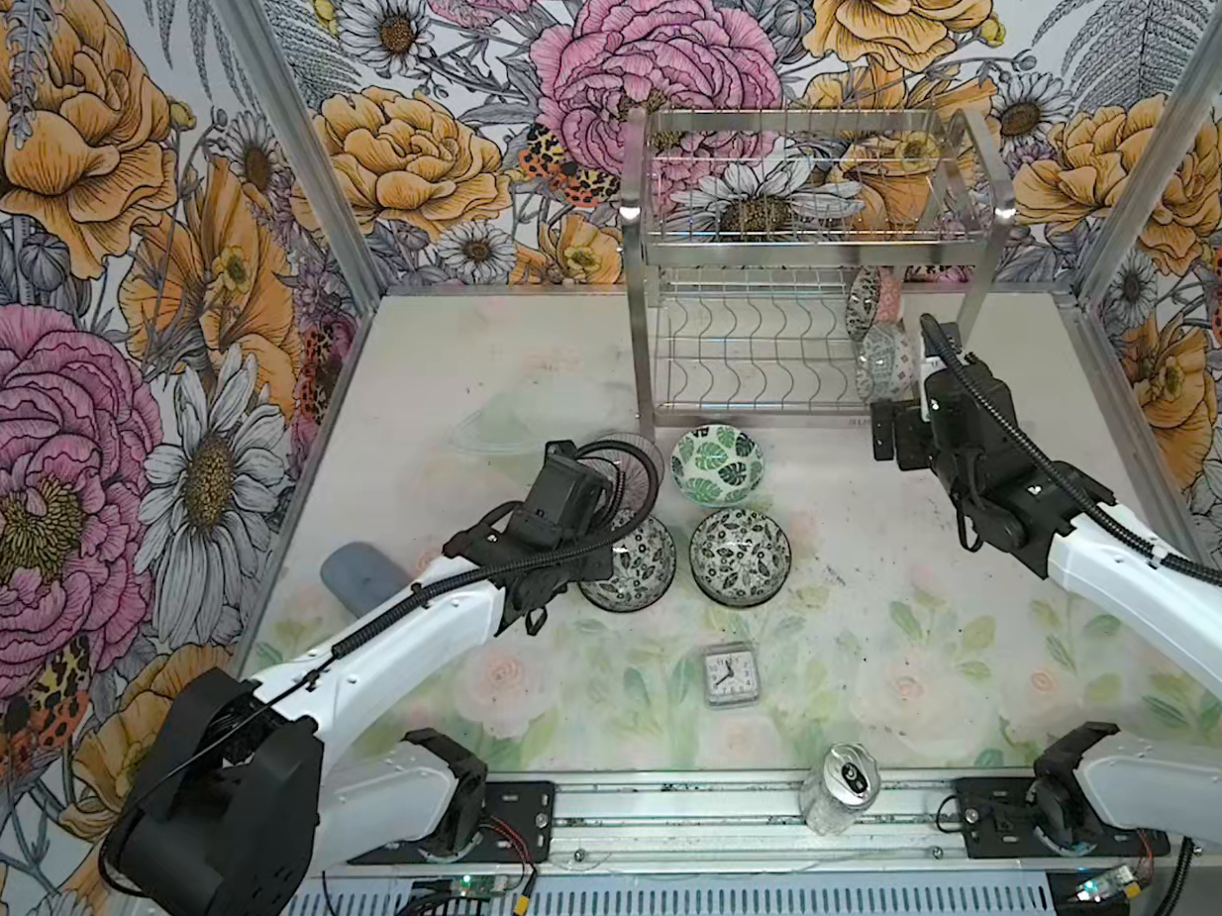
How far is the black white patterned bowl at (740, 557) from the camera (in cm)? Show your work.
Actual size ≈ 12.1 cm
Opposite edges: (688, 557), (792, 557)
Apparent size = 792 - 688 = 104 px
Focal length ≈ 750 px
Depth = focal length · actual size / apparent size = 750 · 12.1 / 104 = 87.3 cm
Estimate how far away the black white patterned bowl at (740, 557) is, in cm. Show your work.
Actual size ≈ 11.4 cm
Opposite edges: (740, 507), (740, 607)
Apparent size = 607 - 507 = 100 px
Depth = focal length · actual size / apparent size = 750 · 11.4 / 100 = 85.5 cm
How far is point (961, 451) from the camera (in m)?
0.63
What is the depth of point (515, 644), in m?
0.87
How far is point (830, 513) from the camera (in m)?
0.98
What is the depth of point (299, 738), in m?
0.42
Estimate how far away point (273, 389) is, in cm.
97.9
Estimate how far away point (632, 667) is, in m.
0.85
